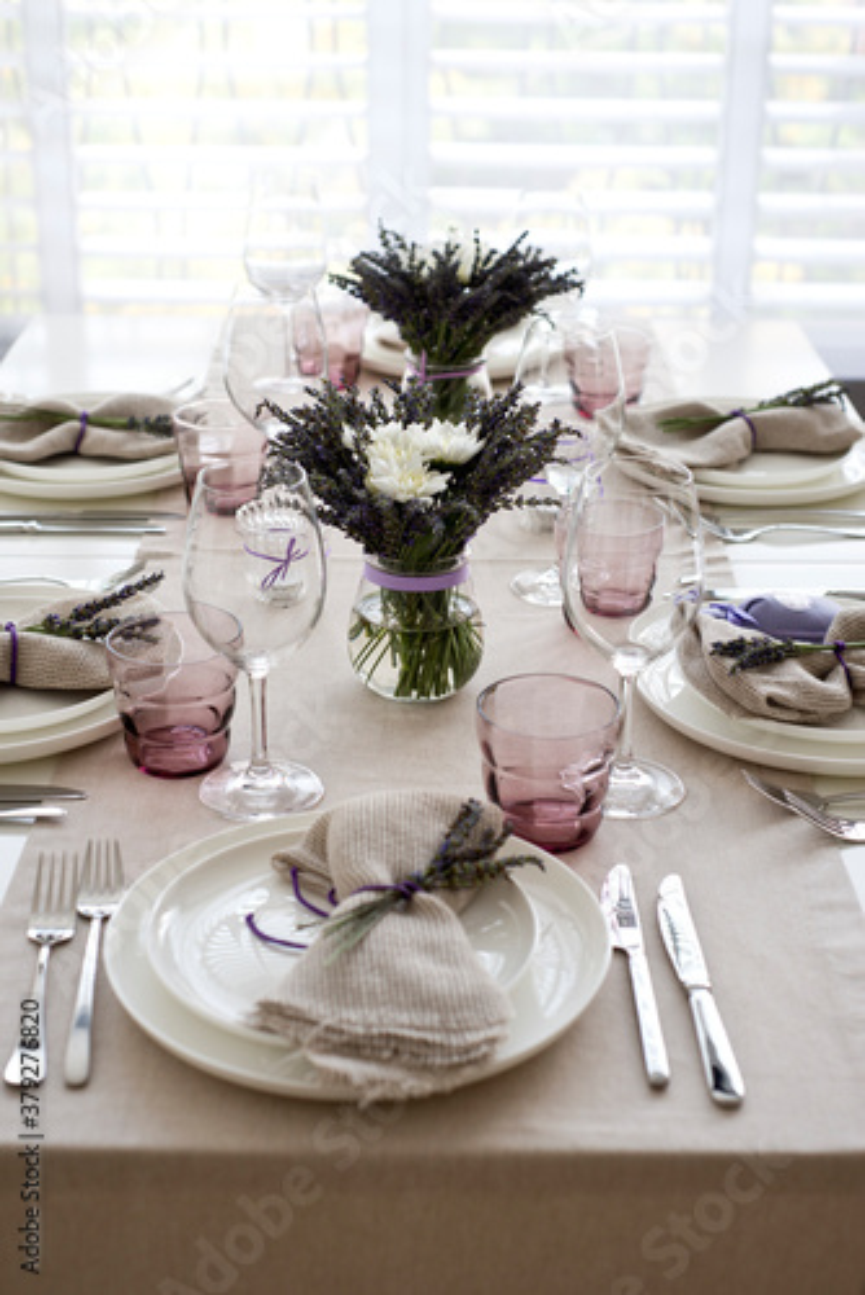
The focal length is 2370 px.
- the white dinner plate near x=291, y=1073 maximum length: 0.9ft
- nearest to cam (the stemmed wine glass near x=633, y=594|the white dinner plate near x=291, y=1073): The white dinner plate
- object length the stemmed wine glass near x=633, y=594: 0.7ft
- the silver fork near x=97, y=910 observed depth: 4.4ft
- the stemmed wine glass near x=633, y=594 width (real): 0.3ft
